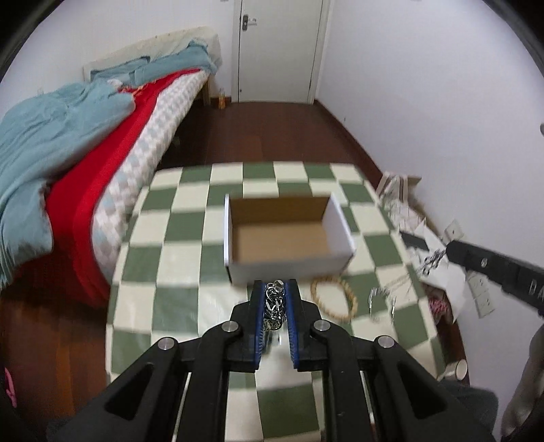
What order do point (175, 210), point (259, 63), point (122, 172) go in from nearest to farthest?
point (175, 210) → point (122, 172) → point (259, 63)

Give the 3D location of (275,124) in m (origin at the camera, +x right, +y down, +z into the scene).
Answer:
(0.018, -0.900, 1.616)

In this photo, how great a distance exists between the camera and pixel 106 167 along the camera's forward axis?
1.308ft

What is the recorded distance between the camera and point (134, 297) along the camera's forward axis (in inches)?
10.59

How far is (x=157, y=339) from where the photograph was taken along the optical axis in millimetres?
238

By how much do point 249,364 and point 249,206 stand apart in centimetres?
29.4

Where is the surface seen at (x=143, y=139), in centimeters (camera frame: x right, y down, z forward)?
(-42.8, -29.8, 53.9)

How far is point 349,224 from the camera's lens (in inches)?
15.74

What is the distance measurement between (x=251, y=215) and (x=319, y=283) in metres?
0.161

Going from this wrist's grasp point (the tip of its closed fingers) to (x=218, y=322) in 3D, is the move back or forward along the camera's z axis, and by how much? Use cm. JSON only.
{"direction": "forward", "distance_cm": 13.7}

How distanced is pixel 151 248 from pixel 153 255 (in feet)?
0.053

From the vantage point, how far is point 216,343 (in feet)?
0.219

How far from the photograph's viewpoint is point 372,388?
2.07 inches

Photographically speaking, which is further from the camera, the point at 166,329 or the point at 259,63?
the point at 259,63

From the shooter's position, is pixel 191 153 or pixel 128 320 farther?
pixel 191 153

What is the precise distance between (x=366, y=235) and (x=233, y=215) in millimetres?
257

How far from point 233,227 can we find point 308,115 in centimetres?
192.8

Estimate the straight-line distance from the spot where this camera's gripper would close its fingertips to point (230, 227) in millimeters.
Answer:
208

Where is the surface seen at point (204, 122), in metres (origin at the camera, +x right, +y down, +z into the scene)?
(-0.613, -0.960, 1.596)

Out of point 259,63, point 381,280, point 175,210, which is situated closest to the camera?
point 381,280

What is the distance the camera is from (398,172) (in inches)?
40.39

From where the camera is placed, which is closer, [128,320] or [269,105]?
[128,320]

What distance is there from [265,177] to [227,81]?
197.1 centimetres

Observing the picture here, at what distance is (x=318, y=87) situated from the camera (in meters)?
1.894

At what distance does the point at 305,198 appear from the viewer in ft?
1.125

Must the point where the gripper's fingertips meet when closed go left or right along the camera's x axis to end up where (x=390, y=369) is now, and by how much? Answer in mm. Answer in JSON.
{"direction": "right", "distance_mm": 39}

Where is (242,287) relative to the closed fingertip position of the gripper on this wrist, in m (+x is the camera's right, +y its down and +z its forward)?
(-0.047, 0.051, 0.174)
